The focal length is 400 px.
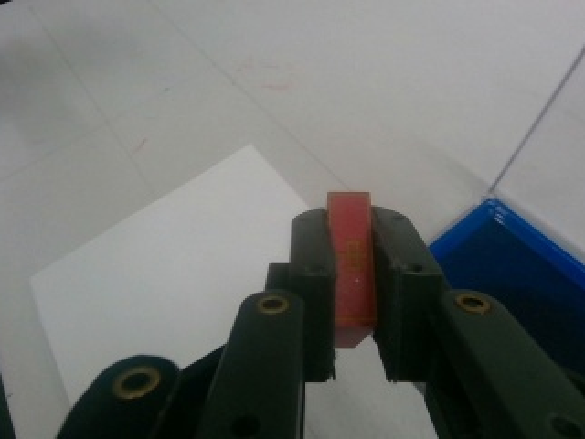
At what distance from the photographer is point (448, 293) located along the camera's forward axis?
0.073 m

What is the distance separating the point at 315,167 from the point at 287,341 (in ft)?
0.608

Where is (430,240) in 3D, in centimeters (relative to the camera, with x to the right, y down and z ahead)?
(7.1, 1.1, 20.1)

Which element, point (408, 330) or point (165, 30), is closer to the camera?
point (408, 330)

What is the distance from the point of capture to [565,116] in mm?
231

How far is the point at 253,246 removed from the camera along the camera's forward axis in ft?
0.710

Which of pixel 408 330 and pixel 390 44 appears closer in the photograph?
pixel 408 330

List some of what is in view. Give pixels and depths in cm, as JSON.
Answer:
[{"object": "red block", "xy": [351, 266], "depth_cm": 9.2}]

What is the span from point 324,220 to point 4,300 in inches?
8.29

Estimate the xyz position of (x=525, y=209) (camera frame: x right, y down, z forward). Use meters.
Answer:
(0.122, -0.005, 0.202)

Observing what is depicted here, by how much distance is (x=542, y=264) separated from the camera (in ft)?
0.558

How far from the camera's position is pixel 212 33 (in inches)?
13.16

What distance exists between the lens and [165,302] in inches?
8.14

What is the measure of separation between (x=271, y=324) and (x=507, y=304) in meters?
0.138

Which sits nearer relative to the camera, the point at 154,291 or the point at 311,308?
the point at 311,308

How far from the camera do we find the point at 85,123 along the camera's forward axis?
0.970 feet

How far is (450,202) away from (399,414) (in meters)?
0.111

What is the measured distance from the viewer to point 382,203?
218 mm
